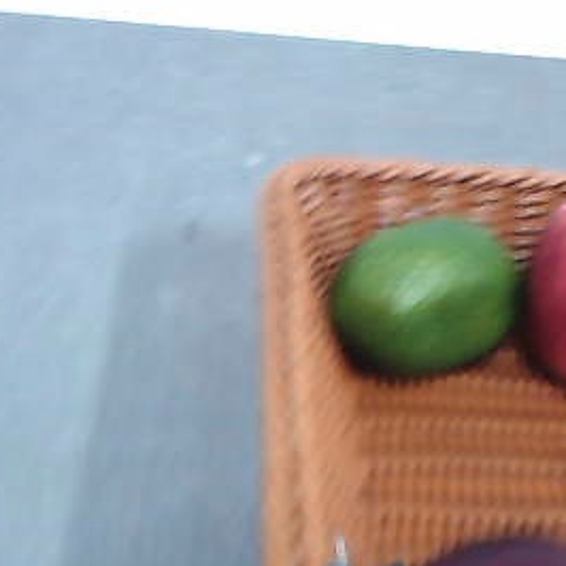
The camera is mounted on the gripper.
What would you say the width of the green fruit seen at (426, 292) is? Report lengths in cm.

7.0

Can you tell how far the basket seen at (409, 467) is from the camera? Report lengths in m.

0.332

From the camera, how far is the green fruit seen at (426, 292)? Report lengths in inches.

13.4

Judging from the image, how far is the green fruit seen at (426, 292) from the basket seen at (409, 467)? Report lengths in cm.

6.1

